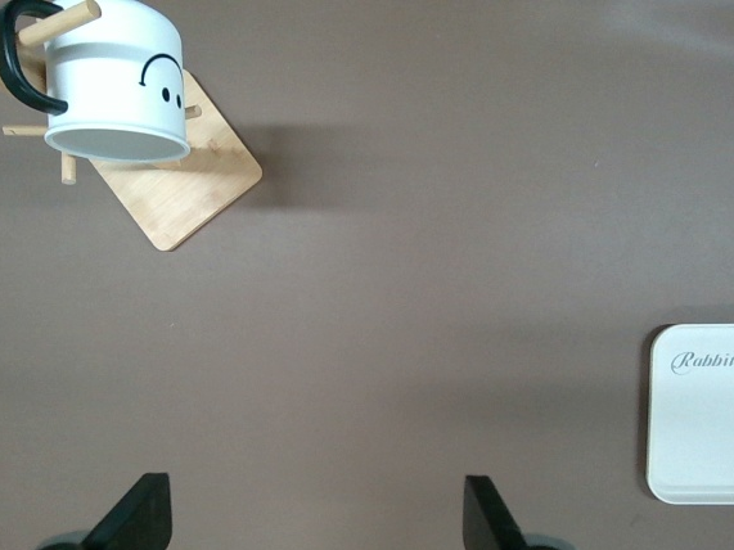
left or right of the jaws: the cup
left
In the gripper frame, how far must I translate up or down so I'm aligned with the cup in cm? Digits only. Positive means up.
18.2
